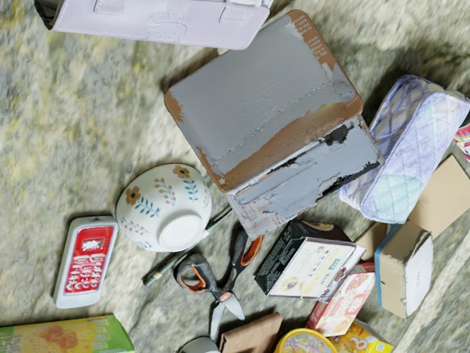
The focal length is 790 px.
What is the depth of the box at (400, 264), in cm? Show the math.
Edges: (407, 221), (398, 316)
Real size across the line of sight ≈ 15.1 cm
Apparent size = √((407 − 398)² + (316 − 221)²) = 95 px
Depth = focal length × real size / apparent size = 790 × 15.1 / 95 = 125.6 cm
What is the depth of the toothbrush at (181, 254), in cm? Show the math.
Edges: (143, 284), (232, 208)
Real size across the line of sight ≈ 14.9 cm
Apparent size = √((232 − 143)² + (284 − 208)²) = 117 px
Depth = focal length × real size / apparent size = 790 × 14.9 / 117 = 100.6 cm
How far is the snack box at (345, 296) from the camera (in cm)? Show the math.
Edges: (370, 262), (325, 336)
Real size across the line of sight ≈ 14.2 cm
Apparent size = √((370 − 325)² + (336 − 262)²) = 87 px
Depth = focal length × real size / apparent size = 790 × 14.2 / 87 = 128.9 cm
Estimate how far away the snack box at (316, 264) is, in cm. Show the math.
Edges: (337, 225), (278, 296)
Real size across the line of sight ≈ 13.5 cm
Apparent size = √((337 − 278)² + (296 − 225)²) = 92 px
Depth = focal length × real size / apparent size = 790 × 13.5 / 92 = 115.9 cm
